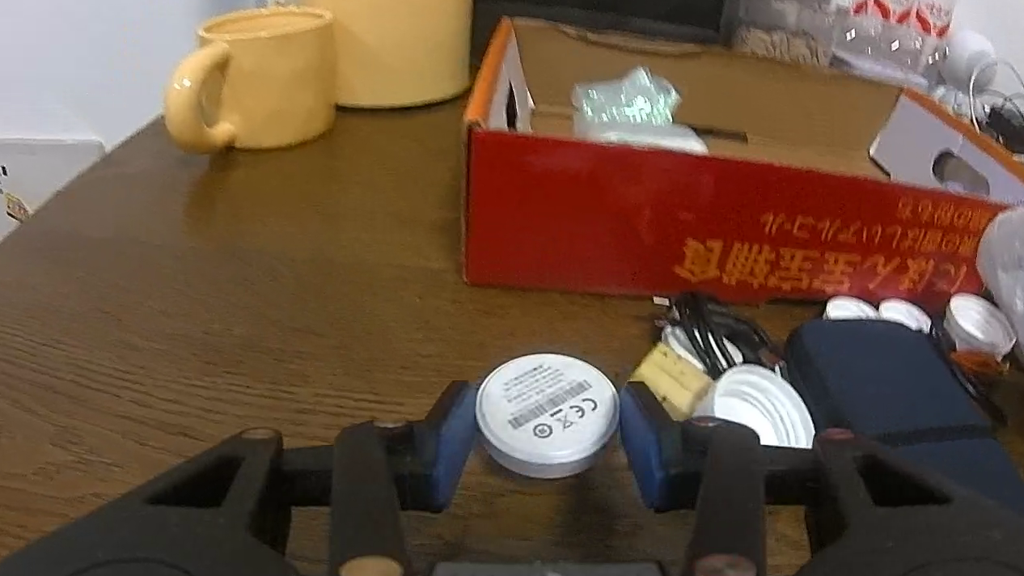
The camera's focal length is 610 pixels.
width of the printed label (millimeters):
22
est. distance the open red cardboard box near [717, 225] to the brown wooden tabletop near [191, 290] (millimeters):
224
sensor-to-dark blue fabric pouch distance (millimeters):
176
